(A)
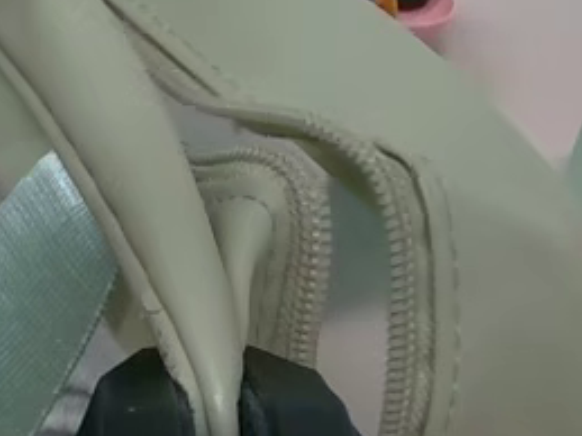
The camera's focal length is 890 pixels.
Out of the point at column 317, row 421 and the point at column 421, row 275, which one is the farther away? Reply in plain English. That would be the point at column 421, row 275.
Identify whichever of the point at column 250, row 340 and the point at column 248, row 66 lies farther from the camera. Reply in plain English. That would be the point at column 248, row 66.
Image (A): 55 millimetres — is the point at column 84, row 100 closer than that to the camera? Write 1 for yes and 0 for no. 0
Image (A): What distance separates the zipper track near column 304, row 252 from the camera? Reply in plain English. It's roughly 101 millimetres from the lens.
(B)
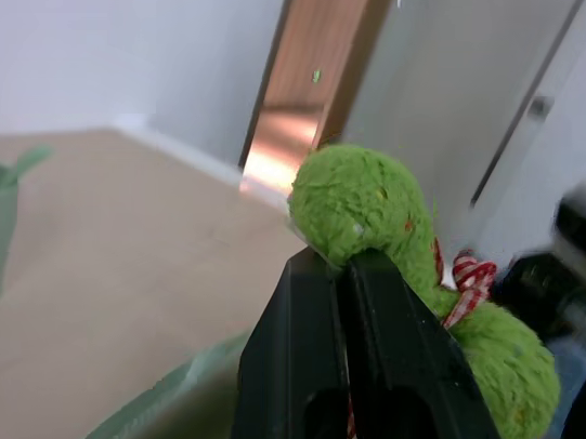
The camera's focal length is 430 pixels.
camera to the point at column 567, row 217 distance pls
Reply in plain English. The camera is 240 millimetres from the point at column 567, row 217.
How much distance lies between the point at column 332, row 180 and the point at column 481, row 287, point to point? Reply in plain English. Roughly 56 millimetres.
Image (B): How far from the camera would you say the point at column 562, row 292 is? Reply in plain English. The point at column 562, row 292 sits about 243 millimetres away.
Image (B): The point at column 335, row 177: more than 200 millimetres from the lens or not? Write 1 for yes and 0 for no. 0
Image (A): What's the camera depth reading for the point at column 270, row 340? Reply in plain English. Approximately 103 millimetres.
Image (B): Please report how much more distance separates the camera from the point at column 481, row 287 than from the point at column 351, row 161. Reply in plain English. 23 millimetres behind.
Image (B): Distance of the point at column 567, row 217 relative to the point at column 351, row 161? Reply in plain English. About 207 millimetres apart.
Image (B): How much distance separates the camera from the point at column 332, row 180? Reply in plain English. I'd say 89 millimetres.
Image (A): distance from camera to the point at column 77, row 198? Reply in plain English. 95 millimetres from the camera.
